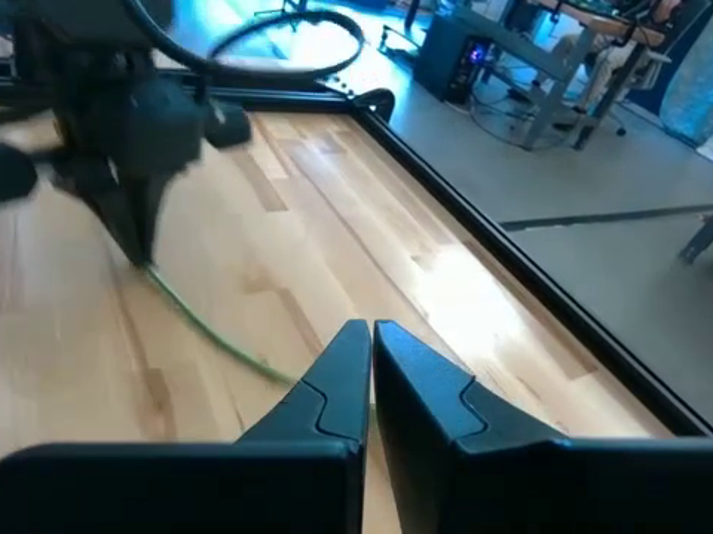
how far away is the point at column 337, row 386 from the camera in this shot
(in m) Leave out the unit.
0.072
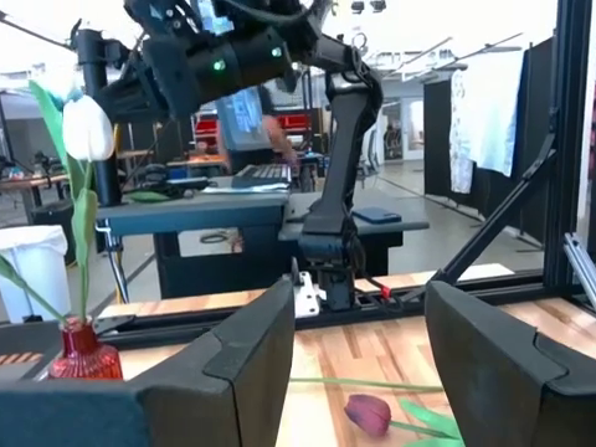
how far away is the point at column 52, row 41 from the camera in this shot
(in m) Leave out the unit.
4.399
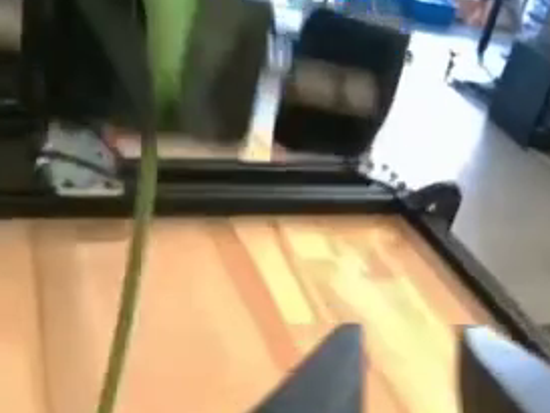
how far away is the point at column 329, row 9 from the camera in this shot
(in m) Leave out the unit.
0.251
